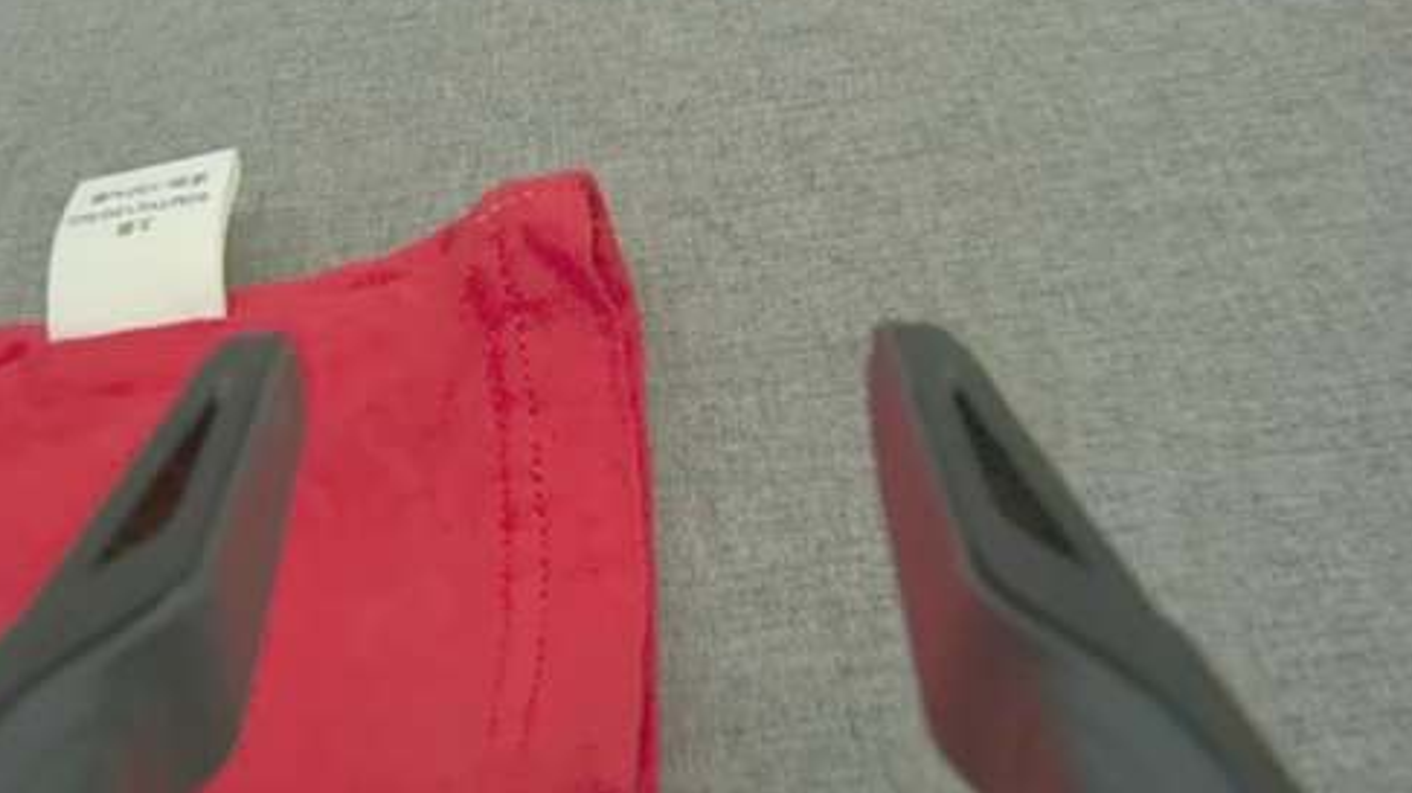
How much is the width of the white care label? Measure in centimetres. Roughly is fine. -> 3
